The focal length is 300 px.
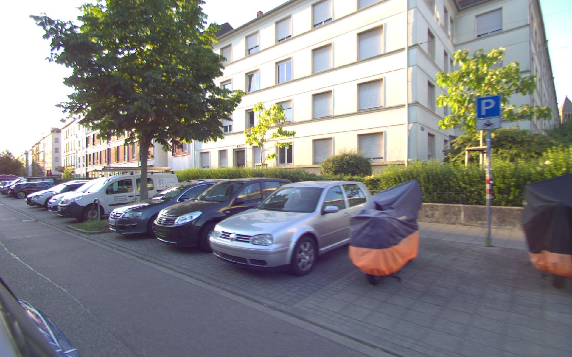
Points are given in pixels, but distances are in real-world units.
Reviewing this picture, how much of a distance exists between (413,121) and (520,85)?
1068 cm

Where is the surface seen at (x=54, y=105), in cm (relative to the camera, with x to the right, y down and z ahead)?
(-757, -234, 990)

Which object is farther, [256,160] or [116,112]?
[256,160]

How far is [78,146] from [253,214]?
74997 millimetres

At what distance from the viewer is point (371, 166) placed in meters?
15.4

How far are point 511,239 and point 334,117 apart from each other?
13.8 meters

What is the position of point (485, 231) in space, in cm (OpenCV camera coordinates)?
(508, 132, 741)

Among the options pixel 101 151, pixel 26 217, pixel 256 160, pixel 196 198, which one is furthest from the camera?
pixel 101 151

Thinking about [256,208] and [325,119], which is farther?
[325,119]

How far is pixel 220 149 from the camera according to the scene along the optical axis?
27.0 m

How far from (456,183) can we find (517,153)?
6348mm

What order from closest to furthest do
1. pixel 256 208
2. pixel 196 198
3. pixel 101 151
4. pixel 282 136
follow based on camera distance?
pixel 256 208, pixel 196 198, pixel 282 136, pixel 101 151

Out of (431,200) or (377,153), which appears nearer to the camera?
(431,200)

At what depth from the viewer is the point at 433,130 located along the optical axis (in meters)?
18.2

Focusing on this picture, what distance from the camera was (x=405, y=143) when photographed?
1617 cm

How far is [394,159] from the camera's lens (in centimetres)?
1654

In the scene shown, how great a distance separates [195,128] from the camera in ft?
33.4

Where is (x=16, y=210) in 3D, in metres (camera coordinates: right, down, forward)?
(-15.49, 1.88, 17.36)

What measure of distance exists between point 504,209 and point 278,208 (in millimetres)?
6232

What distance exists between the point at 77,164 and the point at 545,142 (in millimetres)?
79533

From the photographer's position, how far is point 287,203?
6.64 meters

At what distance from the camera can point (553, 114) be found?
9.62 meters

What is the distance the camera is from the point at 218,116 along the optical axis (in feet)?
35.0
